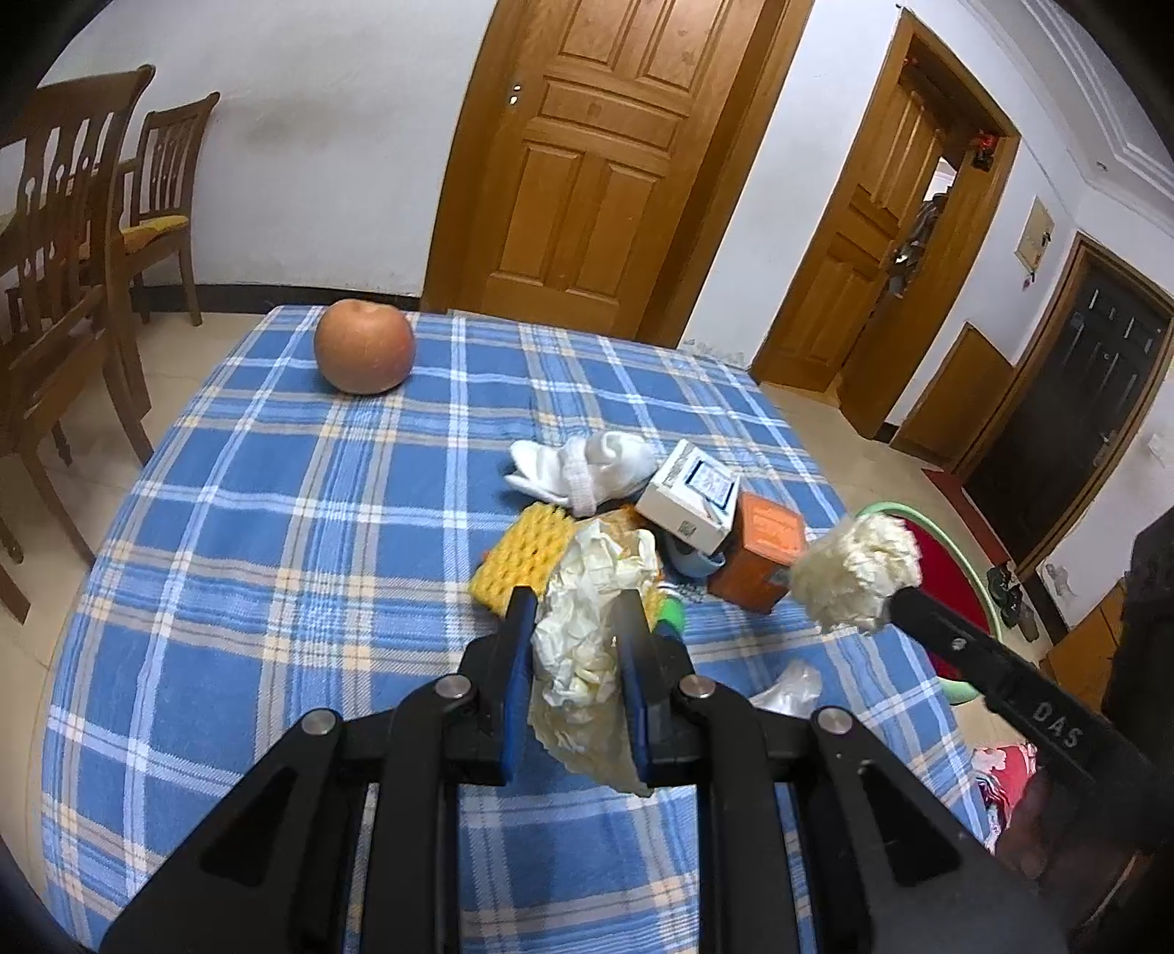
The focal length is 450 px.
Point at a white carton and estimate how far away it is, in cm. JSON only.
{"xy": [690, 496], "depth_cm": 23.6}
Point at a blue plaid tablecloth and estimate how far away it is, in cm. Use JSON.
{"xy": [221, 529], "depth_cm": 18.3}
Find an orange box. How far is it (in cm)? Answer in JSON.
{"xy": [764, 562], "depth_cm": 22.4}
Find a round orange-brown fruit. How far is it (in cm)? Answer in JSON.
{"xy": [365, 347], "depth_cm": 26.4}
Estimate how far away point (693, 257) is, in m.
1.437
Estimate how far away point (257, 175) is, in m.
0.967
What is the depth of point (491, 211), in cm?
145.3
